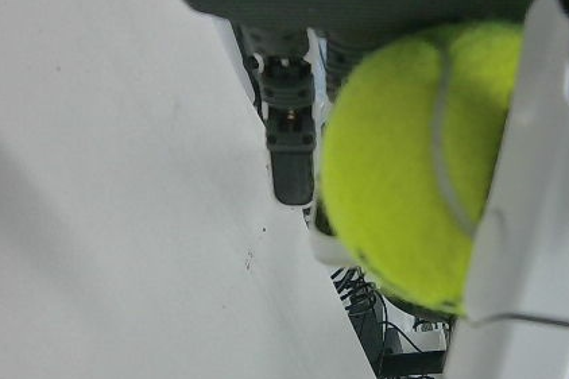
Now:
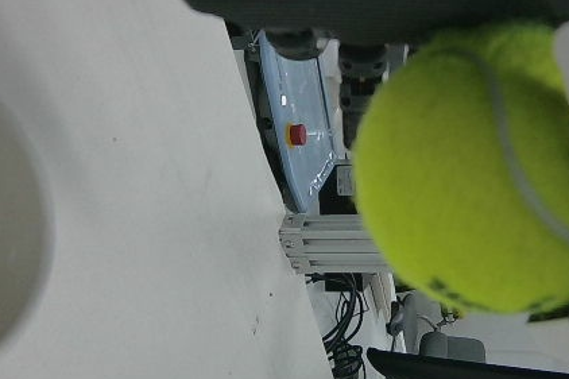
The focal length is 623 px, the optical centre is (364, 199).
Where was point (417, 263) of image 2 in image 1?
moved
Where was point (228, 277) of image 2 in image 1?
[211, 211]
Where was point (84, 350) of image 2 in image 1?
[47, 280]
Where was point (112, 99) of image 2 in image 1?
[51, 26]
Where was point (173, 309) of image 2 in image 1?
[148, 242]
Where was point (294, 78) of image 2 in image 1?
hidden
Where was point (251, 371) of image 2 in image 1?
[247, 305]
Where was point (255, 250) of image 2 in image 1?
[240, 184]
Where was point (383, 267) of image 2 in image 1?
hidden
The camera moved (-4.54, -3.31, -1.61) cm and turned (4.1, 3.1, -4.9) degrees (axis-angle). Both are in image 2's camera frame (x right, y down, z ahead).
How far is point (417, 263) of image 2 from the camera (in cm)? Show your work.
Same point in image 1: it moved, so can't triangulate
Depth by eye: about 12.5 cm
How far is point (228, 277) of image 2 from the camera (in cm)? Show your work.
Same point in image 1: (211, 211)
Lens distortion: small
Without the rotation = (211, 211) rotated by (-4.1, -3.1, 4.9) degrees = (172, 241)
Shift in x = 172 - 228 = -56 px
Pixels from centre = 172 - 364 = -192 px
Depth = (focal length * move right - pixels from centre * move ahead) / shift = (623 * (-4.54) - (-192) * (-1.61)) / (-56) = (-2828.42 - 309.12) / (-56) = -3137.54 / (-56) = 56.0 cm
